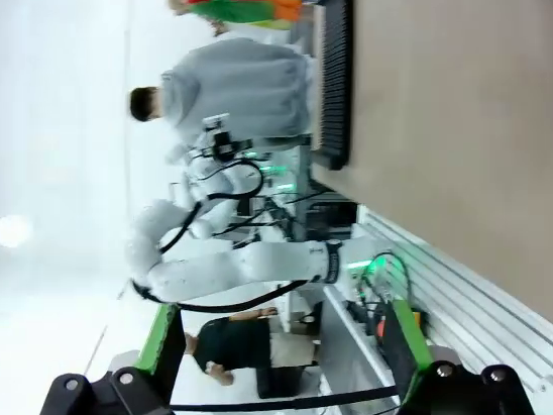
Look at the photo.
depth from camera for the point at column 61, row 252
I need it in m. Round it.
5.01m
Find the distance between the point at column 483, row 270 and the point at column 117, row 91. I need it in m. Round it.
5.25m
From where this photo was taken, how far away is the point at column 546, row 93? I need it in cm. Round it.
28cm
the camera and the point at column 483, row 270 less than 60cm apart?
yep
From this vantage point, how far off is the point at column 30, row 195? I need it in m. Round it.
4.61m
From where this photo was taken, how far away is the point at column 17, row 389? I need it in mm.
2500mm
